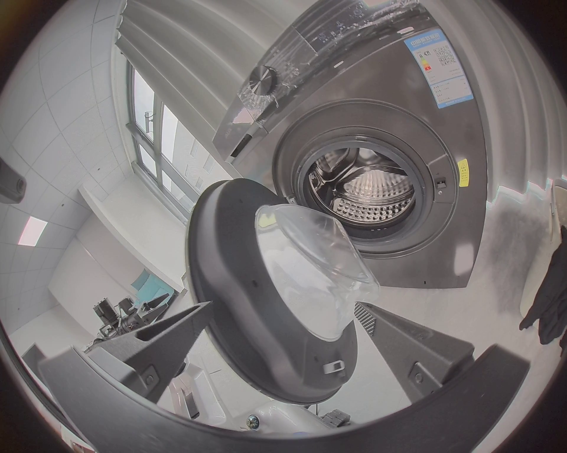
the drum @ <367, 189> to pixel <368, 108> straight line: 1.5 ft
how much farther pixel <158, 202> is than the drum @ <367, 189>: 7.9 ft
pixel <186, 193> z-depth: 7.4 ft
